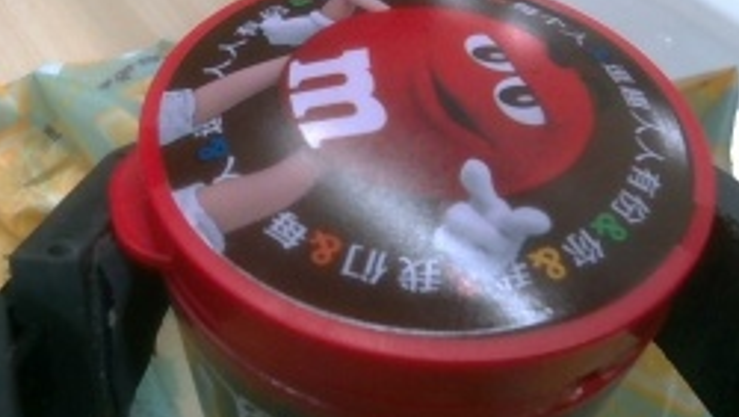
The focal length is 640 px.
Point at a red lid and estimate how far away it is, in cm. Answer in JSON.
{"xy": [412, 196], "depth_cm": 6.9}
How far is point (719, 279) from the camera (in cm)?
7.6
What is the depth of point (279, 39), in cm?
8.8
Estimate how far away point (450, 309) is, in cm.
6.0
